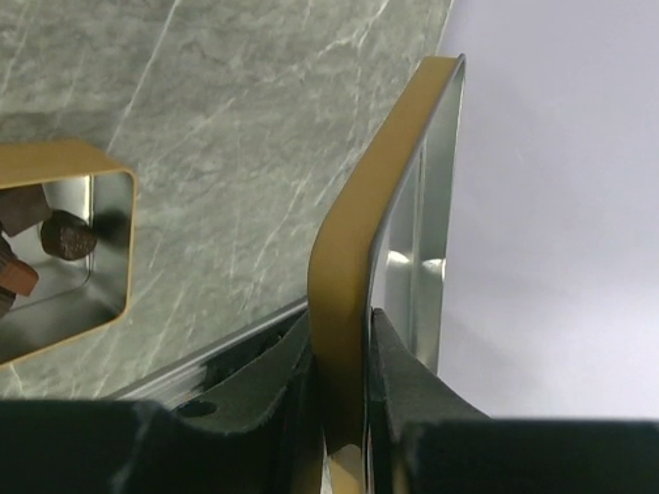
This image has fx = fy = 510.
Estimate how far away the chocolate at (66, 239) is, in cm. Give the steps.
Real span ~ 2.9 cm
Opposite edges: (58, 257), (78, 217)
Span in the image = sqrt((78 - 58)**2 + (257 - 217)**2) = 45 px
Depth = focal length * real span / span in the image = 510 * 2.9 / 45 = 32.9 cm
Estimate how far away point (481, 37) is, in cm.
69.4
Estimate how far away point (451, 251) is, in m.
0.803
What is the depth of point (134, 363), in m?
0.461
